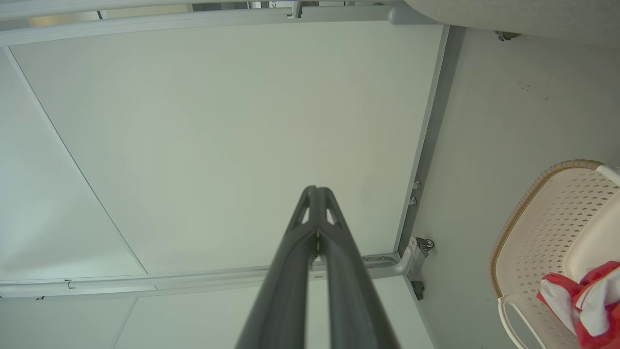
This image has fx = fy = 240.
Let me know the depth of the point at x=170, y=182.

881 millimeters

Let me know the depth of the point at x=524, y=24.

232 millimeters

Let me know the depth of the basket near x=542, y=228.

404 millimeters

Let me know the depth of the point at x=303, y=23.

623 millimeters

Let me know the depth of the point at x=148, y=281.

1107 millimeters

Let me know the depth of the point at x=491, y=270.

454 millimeters

